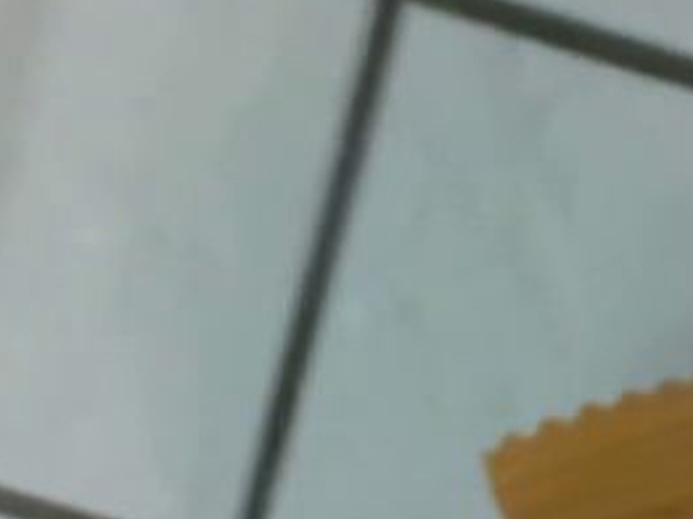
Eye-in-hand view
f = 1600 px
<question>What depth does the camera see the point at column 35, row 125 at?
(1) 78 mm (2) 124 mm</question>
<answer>(2) 124 mm</answer>
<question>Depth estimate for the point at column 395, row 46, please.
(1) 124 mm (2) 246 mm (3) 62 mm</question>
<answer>(1) 124 mm</answer>
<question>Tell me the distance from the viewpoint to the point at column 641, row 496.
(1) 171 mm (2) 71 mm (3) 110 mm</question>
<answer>(3) 110 mm</answer>
